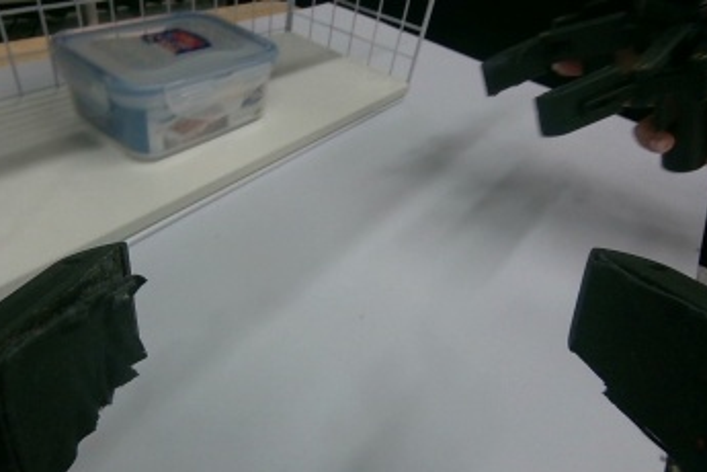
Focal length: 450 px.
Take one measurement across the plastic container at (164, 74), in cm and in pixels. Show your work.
Actual span ~ 12.8 cm
Edge pixels: (75, 101), (271, 69)
Apparent span = sqrt((271 - 75)**2 + (101 - 69)**2) = 199 px
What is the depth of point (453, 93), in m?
0.46
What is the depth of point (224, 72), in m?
0.27
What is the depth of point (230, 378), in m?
0.19
